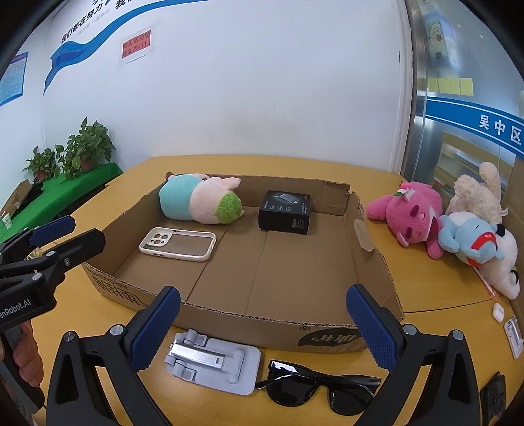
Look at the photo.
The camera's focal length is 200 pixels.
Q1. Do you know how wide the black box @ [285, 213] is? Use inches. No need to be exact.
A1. 4 in

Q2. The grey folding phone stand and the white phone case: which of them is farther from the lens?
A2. the white phone case

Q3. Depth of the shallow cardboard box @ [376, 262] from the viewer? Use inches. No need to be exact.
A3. 10 in

